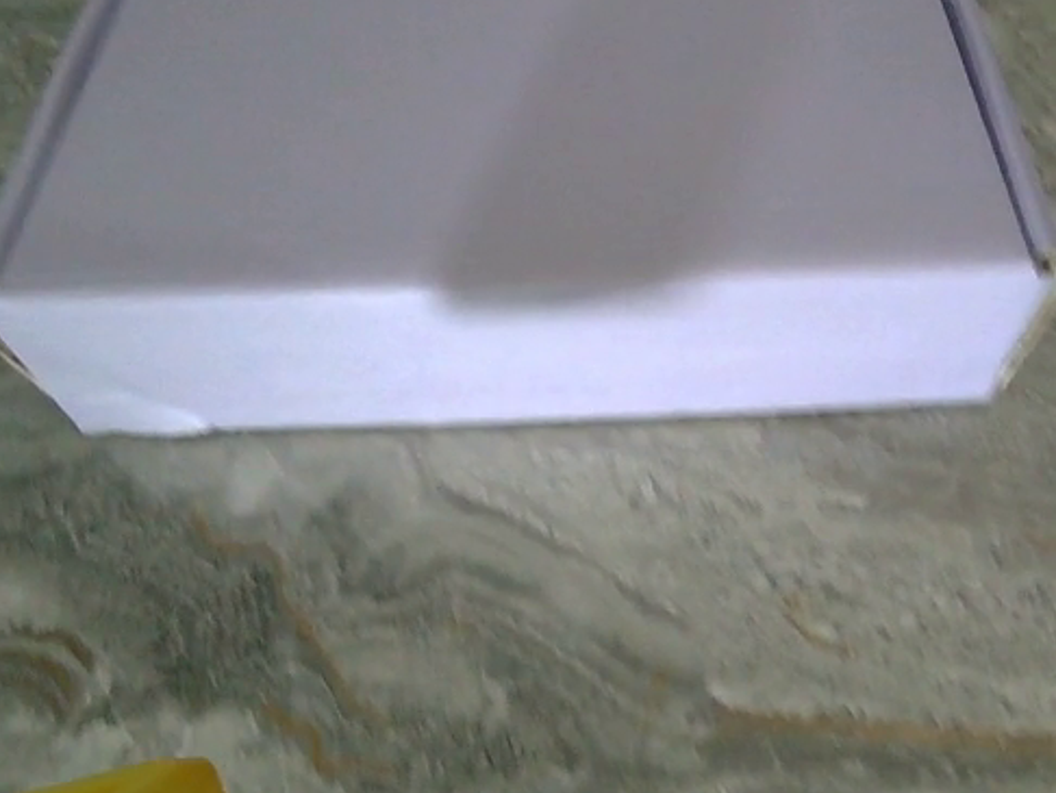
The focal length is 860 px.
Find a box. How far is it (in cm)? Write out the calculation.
Location: (337, 194)
Endpoints: (1, 199), (1041, 199)
Apparent span = 1041 − 1 = 1040 px
Real span ≈ 19.9 cm
Distance from the camera = focal length × real span / apparent span = 860 × 19.9 / 1040 = 16.5 cm
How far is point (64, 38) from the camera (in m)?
0.253
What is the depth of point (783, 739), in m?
0.153
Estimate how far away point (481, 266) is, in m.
0.155
